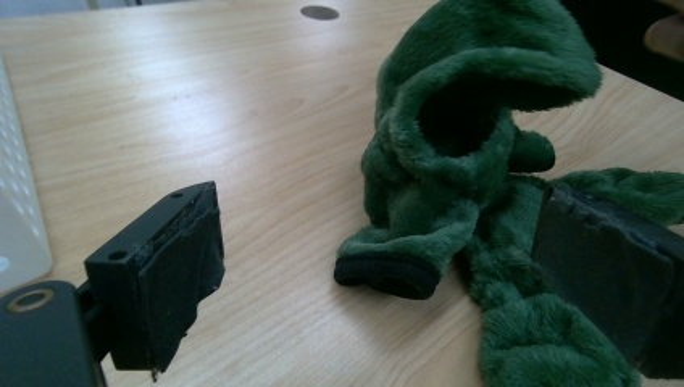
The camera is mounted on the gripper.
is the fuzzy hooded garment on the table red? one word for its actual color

Green

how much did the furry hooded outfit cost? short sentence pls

Can't tell its price from the photo.

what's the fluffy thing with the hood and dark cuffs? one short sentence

It looks like a small plush hooded outfit, maybe for a doll or pet.

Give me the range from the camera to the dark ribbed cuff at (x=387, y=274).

160 millimetres

